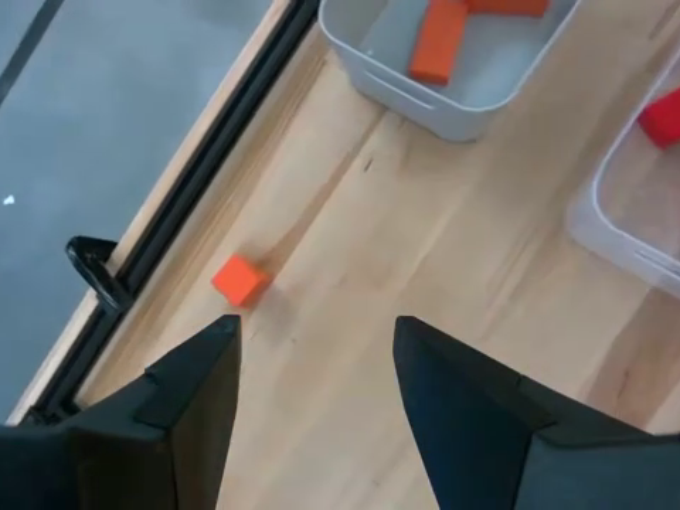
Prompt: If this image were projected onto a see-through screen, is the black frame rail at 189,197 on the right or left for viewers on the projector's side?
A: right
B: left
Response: B: left

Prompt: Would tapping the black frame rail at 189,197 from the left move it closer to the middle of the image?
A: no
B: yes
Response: B: yes

